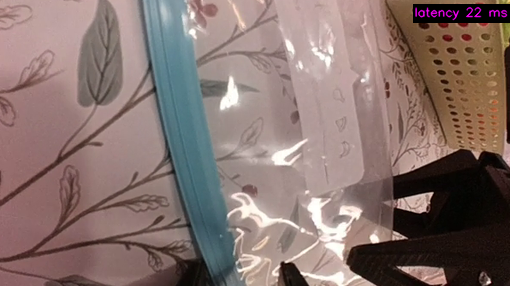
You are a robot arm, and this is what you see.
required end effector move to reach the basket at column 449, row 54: right 16.5cm, up 5.9cm, forward 13.2cm
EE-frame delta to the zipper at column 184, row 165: left 1.8cm, up 3.8cm, forward 1.3cm
